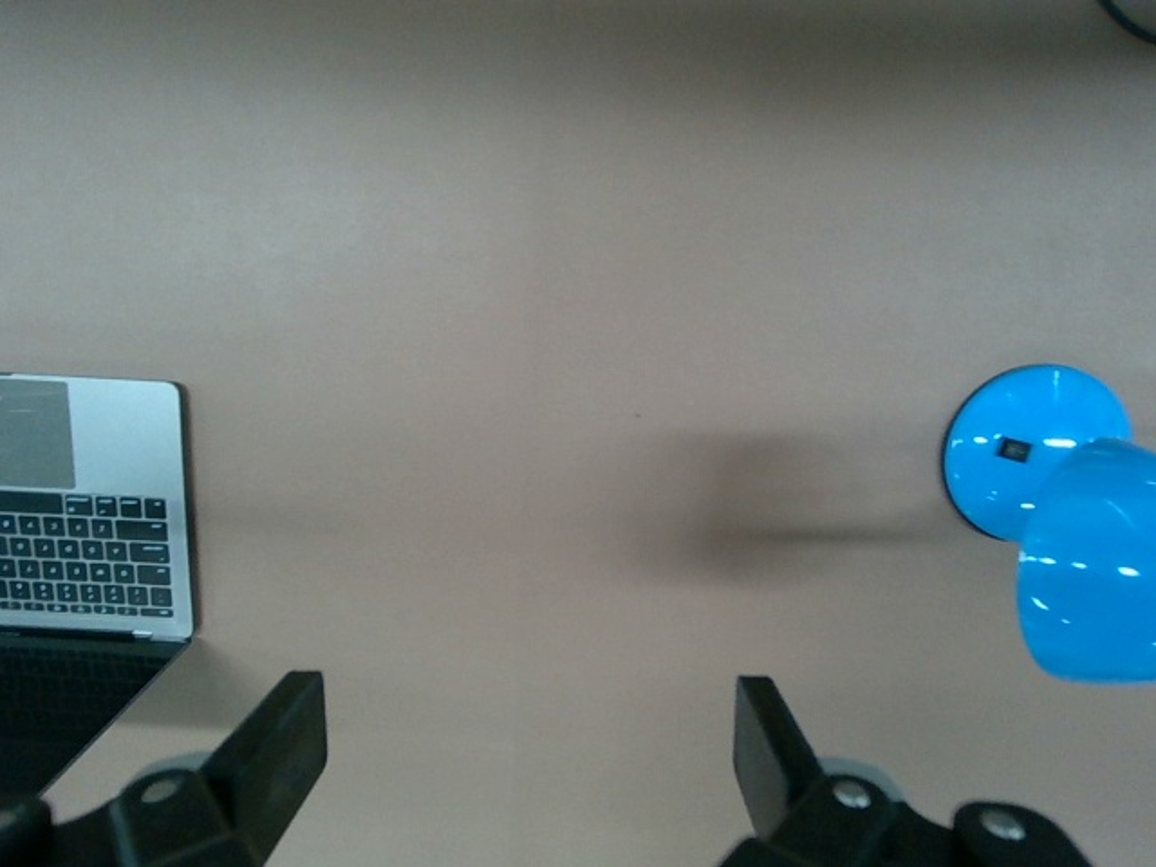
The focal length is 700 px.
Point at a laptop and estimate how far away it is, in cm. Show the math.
Position in the image: (94, 456)
Opposite edges: (97, 378), (97, 736)
Size in pixels = 736 - 378 = 358 px
Real size: about 25.7 cm
Distance = focal length * real size / size in pixels = 700 * 25.7 / 358 = 50.3 cm
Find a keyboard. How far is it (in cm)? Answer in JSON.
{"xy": [78, 551], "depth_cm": 55.1}
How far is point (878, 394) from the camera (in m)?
0.537
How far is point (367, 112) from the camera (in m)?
0.499
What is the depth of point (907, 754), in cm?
59.2
